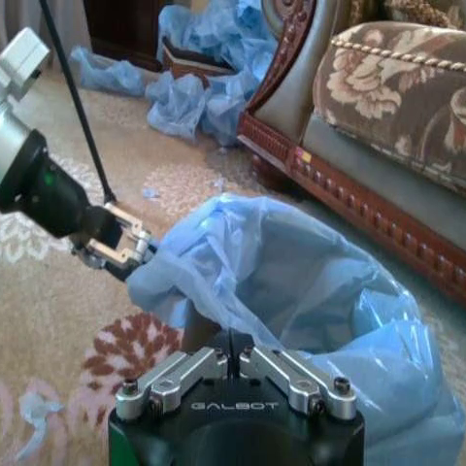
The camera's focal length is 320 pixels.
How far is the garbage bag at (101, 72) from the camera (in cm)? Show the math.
Actual span ≈ 32.2 cm
Endpoints: (76, 65), (144, 86)
Apparent span = √((144 − 76)² + (86 − 65)²) = 71 px
Distance = focal length × actual span ÷ apparent span = 320 × 32.2 ÷ 71 = 145.1 cm
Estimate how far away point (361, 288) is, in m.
0.33
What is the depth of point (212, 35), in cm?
144.5
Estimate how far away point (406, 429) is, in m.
0.21
